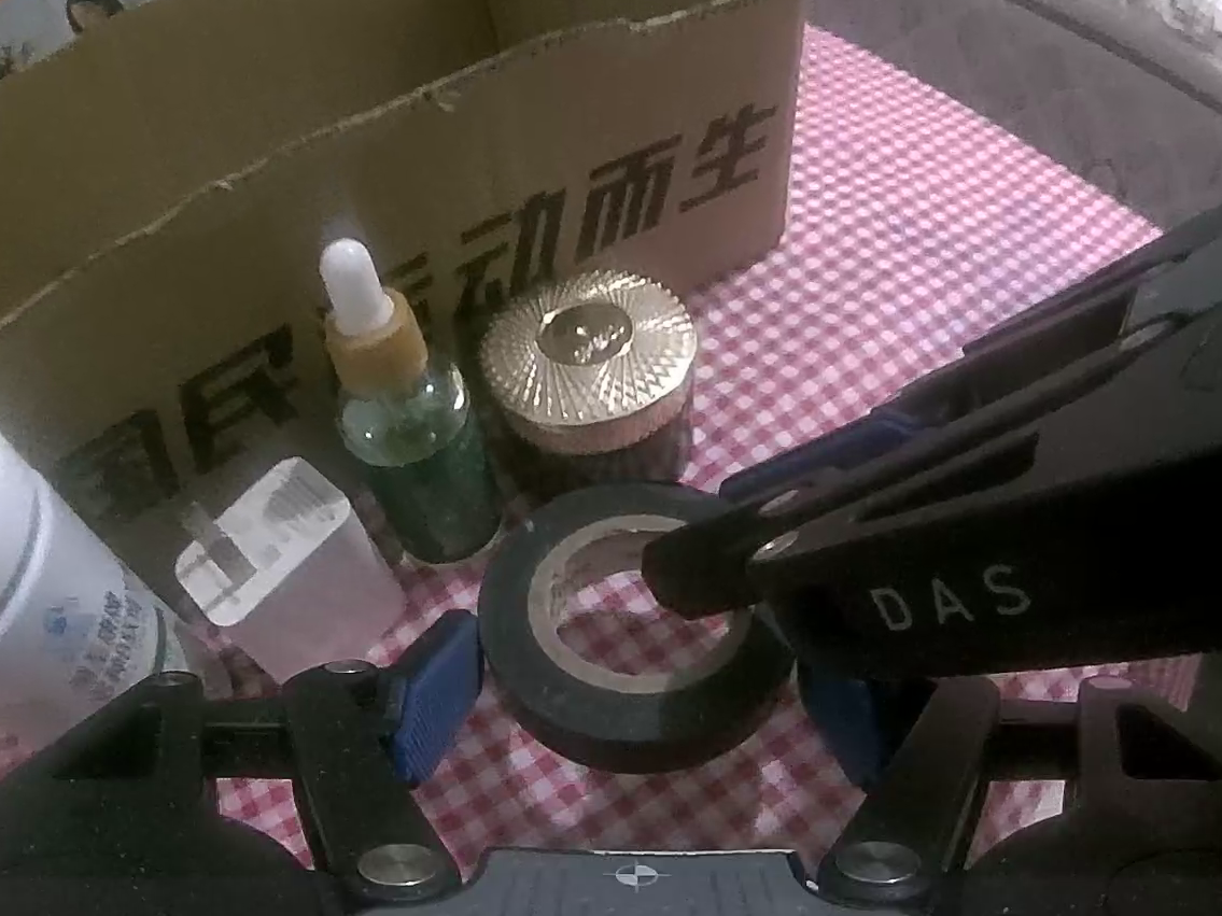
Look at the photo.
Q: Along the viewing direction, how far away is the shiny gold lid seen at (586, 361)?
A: 19.9 centimeters
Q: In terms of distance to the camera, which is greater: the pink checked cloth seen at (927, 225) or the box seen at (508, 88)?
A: the pink checked cloth
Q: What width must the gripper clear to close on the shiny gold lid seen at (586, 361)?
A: 5.3 centimeters
